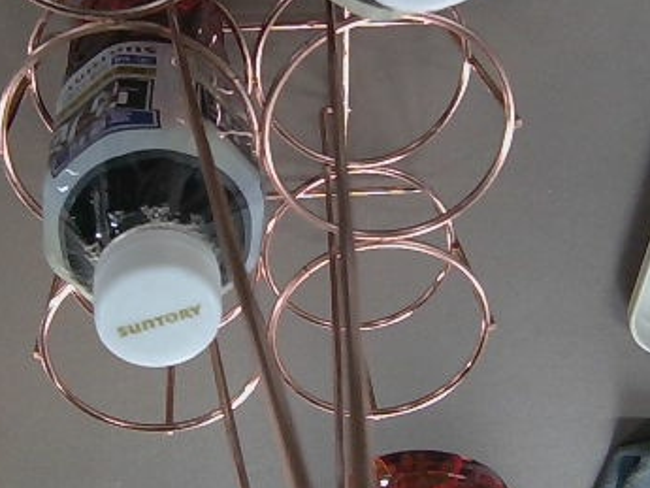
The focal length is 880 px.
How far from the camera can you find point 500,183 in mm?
454

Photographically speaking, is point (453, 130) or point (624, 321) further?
point (624, 321)

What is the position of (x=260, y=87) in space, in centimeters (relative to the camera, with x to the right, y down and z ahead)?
(-3.0, -7.3, 40.6)

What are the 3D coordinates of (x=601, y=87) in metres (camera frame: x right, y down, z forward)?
(0.134, -0.076, 0.427)

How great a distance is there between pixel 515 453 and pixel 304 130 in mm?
276

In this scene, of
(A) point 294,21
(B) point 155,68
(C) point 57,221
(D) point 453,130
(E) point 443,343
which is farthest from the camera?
(E) point 443,343

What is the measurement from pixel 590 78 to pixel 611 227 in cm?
9.2

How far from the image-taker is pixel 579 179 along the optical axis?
0.457 meters

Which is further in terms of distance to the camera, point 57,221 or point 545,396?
point 545,396

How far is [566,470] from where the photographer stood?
1.943 feet

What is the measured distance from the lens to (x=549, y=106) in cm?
43.0

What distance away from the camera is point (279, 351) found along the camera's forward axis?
20.04 inches

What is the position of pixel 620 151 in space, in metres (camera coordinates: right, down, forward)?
(0.150, -0.047, 0.449)

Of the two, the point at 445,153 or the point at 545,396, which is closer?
the point at 445,153

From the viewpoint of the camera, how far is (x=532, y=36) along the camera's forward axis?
407 millimetres

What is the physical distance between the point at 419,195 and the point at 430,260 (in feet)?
0.144

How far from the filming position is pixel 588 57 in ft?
1.367

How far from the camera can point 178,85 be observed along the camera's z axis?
29.8 centimetres

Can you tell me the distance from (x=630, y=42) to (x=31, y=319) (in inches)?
13.41

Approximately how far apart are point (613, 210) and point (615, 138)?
0.145 feet

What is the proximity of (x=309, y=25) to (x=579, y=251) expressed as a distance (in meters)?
0.200

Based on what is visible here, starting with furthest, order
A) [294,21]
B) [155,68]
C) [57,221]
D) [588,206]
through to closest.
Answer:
[588,206] → [294,21] → [155,68] → [57,221]

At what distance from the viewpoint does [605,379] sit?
545mm
